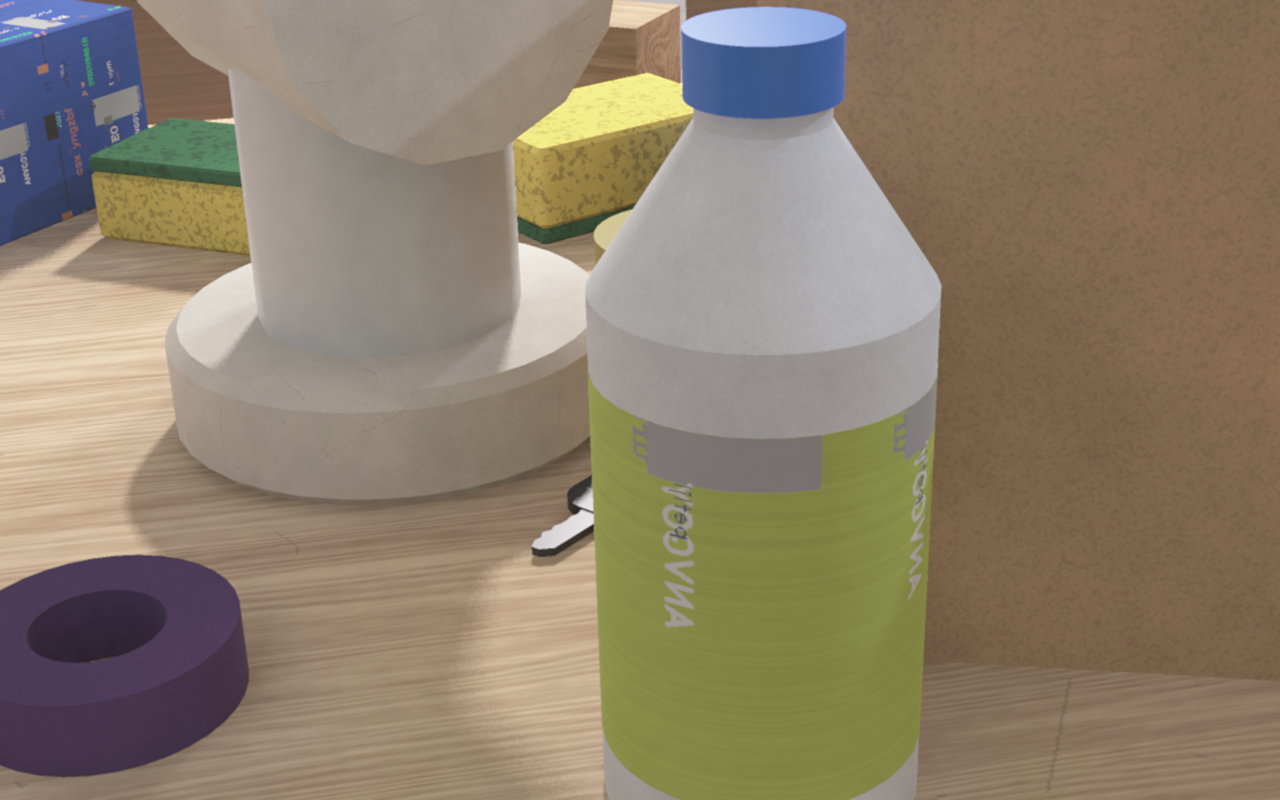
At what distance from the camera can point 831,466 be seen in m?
0.334

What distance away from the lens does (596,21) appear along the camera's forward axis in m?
0.501

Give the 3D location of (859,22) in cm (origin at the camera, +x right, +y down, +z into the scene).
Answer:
(4.5, -7.8, 37.7)

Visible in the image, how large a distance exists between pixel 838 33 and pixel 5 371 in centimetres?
38.2

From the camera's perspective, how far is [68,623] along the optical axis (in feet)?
1.448

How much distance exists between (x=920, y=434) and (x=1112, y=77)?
89 mm

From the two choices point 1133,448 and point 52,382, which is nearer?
point 1133,448

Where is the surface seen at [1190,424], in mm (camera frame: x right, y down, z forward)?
(122, 5, 405)

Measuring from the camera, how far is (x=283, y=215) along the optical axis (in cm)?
51.6

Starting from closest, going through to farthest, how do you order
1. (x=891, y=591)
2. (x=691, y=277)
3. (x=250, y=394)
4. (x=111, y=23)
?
1. (x=691, y=277)
2. (x=891, y=591)
3. (x=250, y=394)
4. (x=111, y=23)

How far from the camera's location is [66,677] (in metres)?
0.408

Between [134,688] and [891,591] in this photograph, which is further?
[134,688]

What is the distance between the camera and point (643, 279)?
33.4 cm

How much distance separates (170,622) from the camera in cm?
42.8

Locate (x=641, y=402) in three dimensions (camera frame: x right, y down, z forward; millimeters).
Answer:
(0, 0, 337)

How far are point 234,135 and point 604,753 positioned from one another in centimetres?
41.6

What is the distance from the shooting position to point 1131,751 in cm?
40.6

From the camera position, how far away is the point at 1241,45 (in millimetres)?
369

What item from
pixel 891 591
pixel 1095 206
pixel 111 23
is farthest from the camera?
pixel 111 23

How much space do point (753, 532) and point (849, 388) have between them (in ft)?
0.107

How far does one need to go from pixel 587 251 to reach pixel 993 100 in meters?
0.334

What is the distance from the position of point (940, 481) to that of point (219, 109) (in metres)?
3.192
